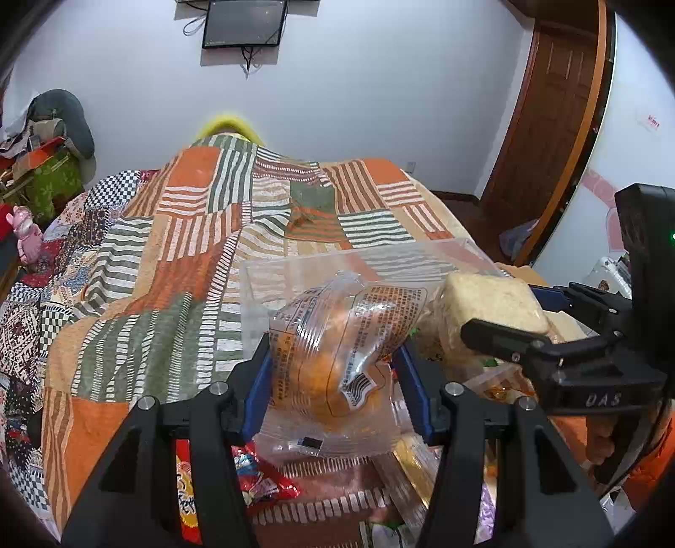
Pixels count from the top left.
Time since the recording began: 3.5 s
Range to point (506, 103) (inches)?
roughly 59.4 inches
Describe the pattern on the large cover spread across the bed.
It has a patchwork of orange, green and cream patches with stripes.
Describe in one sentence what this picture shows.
A black gripper holds a packaged food item over a clear plastic container on a bed, with a second gripper and a wooden door at the right.
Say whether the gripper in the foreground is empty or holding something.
It is holding a clear plastic package with orange printing.
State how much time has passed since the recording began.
3.5 seconds have passed since the recording began.
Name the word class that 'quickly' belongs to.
Adverb
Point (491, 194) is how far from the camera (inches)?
roughly 77.5 inches
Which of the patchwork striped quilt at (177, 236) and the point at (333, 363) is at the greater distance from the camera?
the patchwork striped quilt
